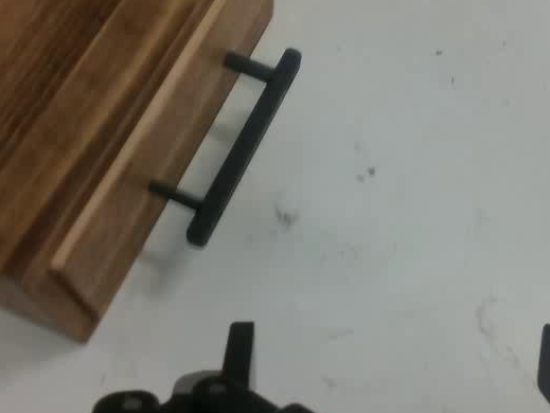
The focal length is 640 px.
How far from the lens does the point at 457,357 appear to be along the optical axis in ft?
1.58

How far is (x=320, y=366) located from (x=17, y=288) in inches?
8.69

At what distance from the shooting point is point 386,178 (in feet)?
1.80

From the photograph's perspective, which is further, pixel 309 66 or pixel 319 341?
pixel 309 66

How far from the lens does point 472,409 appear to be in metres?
0.47

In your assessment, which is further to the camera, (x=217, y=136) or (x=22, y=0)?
(x=217, y=136)

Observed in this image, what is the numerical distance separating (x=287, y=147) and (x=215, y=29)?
132 millimetres

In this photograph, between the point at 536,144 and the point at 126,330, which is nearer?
the point at 126,330

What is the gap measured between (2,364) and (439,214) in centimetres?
35.9

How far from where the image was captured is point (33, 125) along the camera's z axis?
400mm

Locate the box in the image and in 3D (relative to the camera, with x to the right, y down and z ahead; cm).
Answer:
(75, 110), at (-12.4, -6.0, 40.5)

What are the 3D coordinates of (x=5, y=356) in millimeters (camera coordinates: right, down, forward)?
(-197, 110, 475)

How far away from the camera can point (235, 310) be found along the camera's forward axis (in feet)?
1.62

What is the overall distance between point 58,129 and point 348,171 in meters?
0.25

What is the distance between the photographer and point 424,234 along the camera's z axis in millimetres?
526

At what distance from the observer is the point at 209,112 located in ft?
1.77

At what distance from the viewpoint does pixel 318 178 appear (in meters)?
0.55

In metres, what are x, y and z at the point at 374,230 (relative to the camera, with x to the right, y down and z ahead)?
(0.082, 0.020, 0.527)
